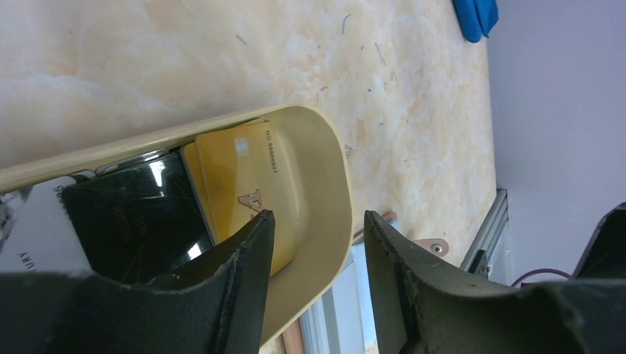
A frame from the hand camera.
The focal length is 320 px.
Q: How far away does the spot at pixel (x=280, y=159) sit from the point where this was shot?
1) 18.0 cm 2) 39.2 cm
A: 1) 18.0 cm
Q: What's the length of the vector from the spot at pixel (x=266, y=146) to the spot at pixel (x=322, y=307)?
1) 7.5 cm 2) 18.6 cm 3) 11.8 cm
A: 3) 11.8 cm
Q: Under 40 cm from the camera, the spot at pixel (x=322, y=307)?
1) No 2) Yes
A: 2) Yes
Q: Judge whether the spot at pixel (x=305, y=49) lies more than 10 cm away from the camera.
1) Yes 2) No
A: 1) Yes
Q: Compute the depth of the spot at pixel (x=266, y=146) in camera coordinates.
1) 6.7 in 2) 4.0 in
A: 1) 6.7 in
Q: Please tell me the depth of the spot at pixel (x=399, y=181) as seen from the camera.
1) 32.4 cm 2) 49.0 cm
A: 1) 32.4 cm
